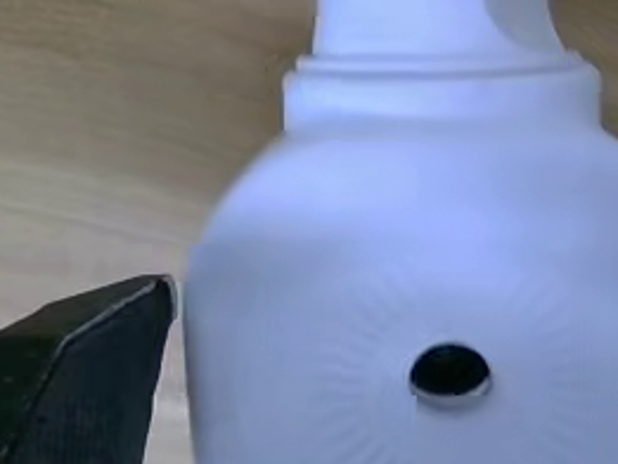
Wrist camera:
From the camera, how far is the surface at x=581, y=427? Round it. around 3in
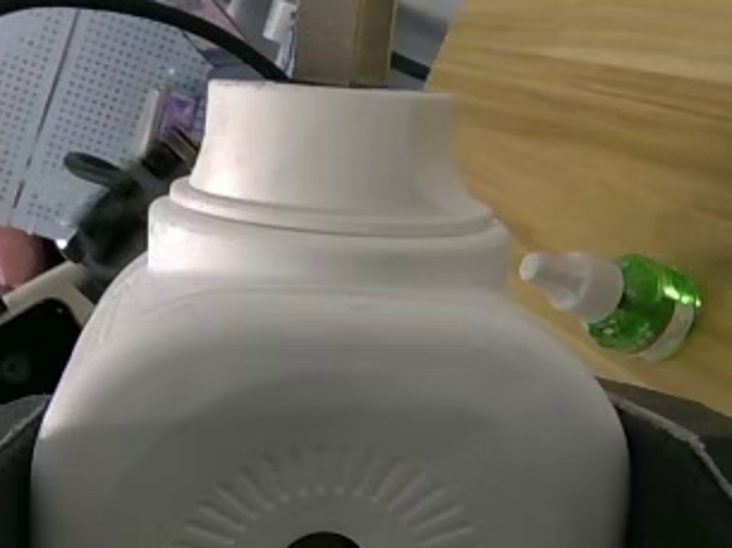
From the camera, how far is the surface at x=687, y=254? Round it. around 19in
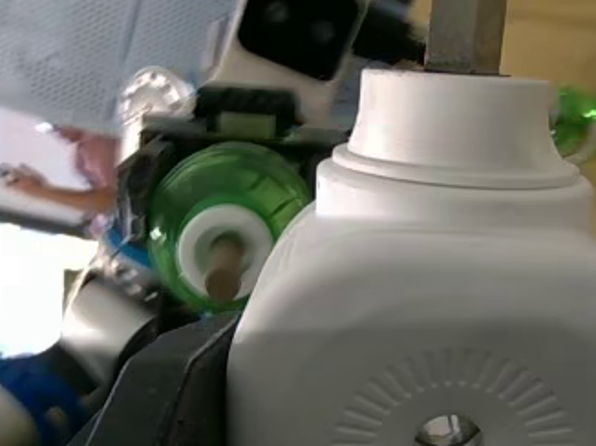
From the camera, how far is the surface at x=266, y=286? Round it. around 3in
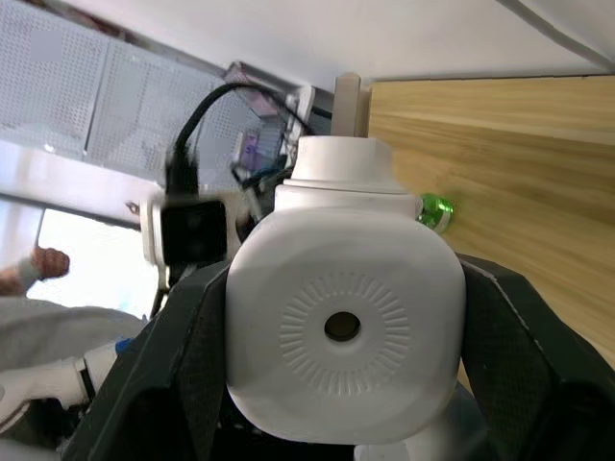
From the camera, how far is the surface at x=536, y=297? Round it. around 3in
